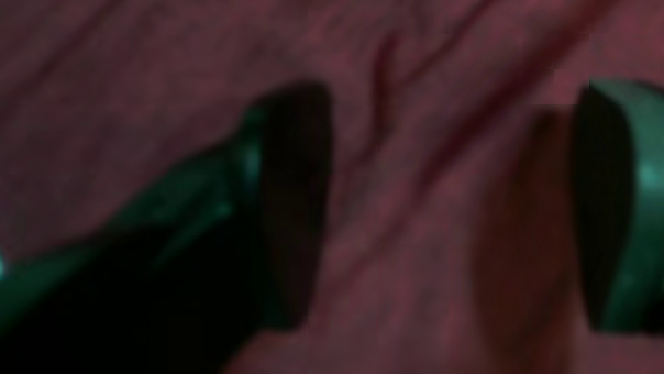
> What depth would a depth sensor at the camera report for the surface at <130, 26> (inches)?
5.5 inches.
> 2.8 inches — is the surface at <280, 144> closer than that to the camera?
No.
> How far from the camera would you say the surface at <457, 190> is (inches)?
5.4 inches.
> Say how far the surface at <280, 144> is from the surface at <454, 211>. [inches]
2.2 inches.
